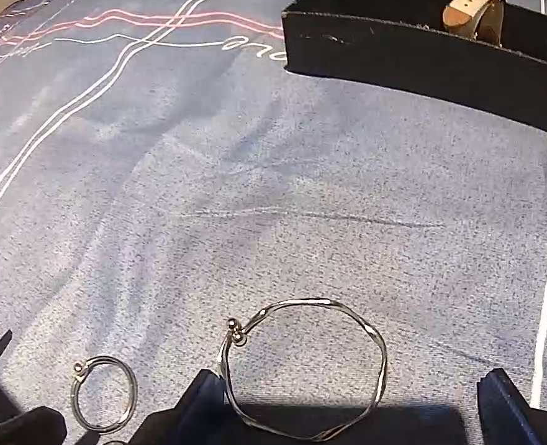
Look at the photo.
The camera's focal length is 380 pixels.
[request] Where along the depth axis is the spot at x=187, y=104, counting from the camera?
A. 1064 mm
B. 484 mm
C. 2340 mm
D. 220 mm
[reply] D
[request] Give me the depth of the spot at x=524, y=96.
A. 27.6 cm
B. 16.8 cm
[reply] B
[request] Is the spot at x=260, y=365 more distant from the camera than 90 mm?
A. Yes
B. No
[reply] A
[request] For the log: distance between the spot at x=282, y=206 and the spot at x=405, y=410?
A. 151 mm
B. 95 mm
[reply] B
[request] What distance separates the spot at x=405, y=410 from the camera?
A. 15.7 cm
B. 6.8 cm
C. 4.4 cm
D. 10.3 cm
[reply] D
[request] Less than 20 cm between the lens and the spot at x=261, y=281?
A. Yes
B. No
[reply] A
